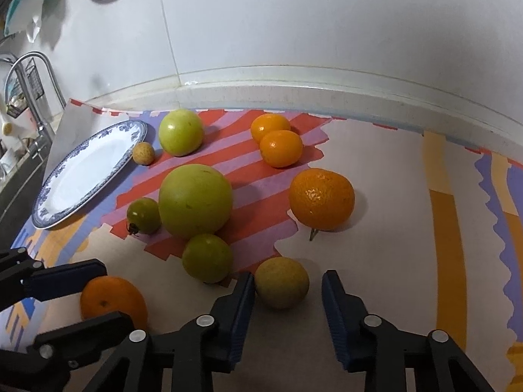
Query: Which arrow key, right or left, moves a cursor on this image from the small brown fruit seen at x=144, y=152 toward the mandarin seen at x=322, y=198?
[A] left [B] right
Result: [B]
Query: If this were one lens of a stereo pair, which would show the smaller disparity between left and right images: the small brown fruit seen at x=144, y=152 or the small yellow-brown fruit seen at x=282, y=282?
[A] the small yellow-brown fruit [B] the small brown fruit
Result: [B]
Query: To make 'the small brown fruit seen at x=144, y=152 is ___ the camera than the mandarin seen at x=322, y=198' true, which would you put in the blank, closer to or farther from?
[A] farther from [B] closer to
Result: [A]
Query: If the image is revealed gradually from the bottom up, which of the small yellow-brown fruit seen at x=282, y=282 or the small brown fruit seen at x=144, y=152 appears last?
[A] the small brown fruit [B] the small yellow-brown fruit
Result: [A]
